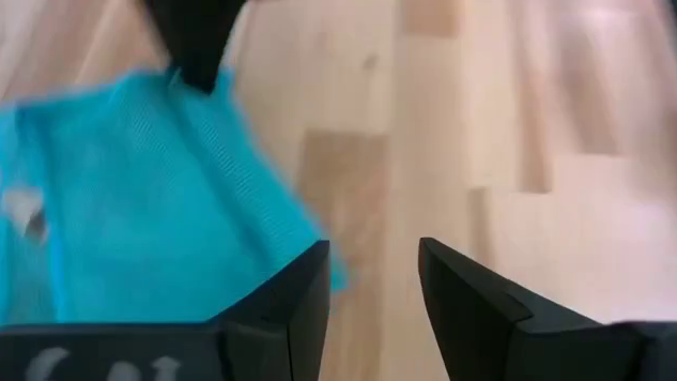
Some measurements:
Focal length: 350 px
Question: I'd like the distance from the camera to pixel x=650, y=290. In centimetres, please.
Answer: 16.8 centimetres.

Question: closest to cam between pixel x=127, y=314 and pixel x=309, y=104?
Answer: Pixel x=127, y=314.

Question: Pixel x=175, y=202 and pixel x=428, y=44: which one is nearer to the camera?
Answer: Pixel x=175, y=202.

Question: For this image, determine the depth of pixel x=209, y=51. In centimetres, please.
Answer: 17.1 centimetres.

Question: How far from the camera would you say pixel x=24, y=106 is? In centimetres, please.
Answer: 18.2 centimetres.

